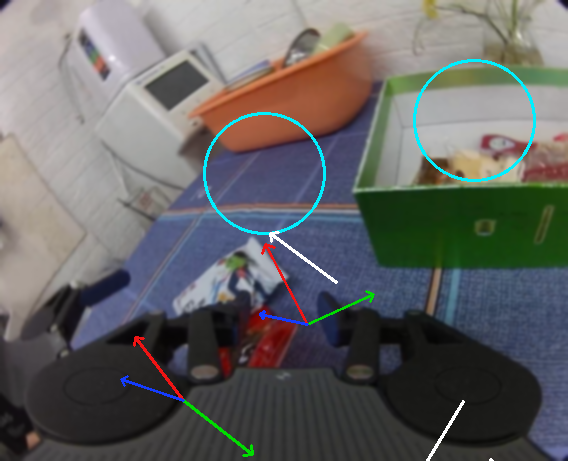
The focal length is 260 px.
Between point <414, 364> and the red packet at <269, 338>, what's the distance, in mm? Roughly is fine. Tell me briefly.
109 mm or so.
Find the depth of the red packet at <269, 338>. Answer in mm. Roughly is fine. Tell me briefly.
151 mm.
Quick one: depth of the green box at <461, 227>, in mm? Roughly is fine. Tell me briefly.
Roughly 119 mm from the viewpoint.
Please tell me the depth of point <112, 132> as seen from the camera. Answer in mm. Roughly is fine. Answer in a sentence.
I'd estimate 656 mm.
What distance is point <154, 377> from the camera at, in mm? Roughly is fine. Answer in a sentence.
The depth is 49 mm.
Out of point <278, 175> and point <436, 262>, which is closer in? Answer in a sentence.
Point <436, 262> is closer.
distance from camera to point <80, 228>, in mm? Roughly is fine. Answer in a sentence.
It's roughly 755 mm from the lens.
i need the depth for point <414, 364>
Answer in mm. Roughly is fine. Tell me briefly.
Looks like 55 mm.
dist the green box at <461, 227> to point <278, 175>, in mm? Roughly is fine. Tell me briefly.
Roughly 261 mm in a straight line.
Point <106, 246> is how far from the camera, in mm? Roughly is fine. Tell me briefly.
Depth: 839 mm.
